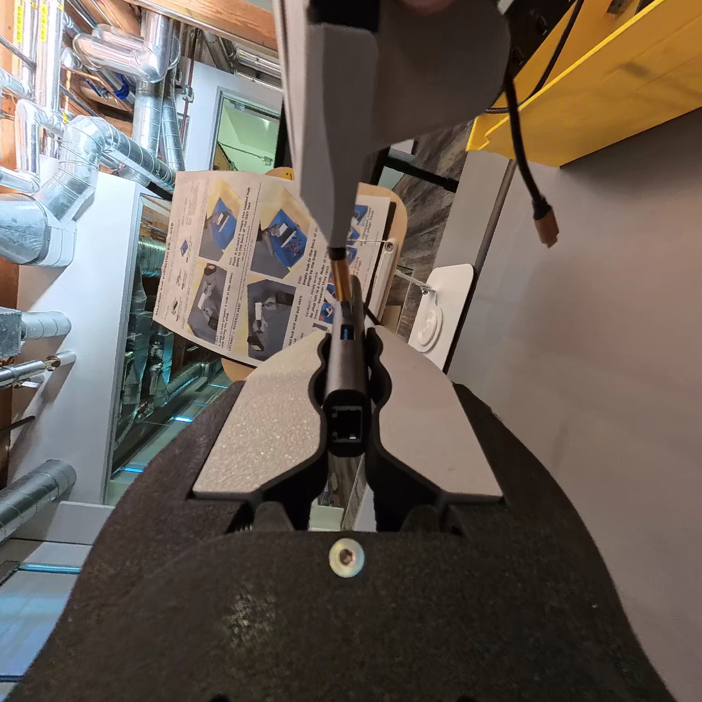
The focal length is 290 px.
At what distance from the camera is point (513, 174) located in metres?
0.40

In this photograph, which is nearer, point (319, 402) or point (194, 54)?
point (319, 402)

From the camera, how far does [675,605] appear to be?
16.1 centimetres

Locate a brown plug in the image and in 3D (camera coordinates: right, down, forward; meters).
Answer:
(544, 228), at (0.102, -0.064, 0.155)

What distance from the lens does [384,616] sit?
1.70 inches

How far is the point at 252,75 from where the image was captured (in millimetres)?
3813

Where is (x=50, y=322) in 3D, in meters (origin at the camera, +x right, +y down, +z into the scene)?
(-2.297, -0.220, 2.253)

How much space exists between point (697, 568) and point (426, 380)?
20.1 centimetres

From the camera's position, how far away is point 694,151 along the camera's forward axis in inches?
7.88

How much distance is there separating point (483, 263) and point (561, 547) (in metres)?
0.43

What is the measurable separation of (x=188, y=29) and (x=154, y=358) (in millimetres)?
3651

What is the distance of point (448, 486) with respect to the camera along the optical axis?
0.07 metres

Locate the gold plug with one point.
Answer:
[341,279]

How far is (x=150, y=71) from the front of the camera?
7.720 feet

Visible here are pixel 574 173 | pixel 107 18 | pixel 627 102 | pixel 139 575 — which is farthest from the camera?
pixel 107 18

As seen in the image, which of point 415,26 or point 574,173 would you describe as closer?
point 415,26

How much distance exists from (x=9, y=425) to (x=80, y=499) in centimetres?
90.6

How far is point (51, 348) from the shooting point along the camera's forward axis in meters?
2.46

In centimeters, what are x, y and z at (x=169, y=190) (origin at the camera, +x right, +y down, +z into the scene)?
(-181.9, -160.6, 295.1)

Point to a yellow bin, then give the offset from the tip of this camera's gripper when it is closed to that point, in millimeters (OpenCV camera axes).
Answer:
(593, 87), offset (164, -169, 54)

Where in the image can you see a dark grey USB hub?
(344, 384)
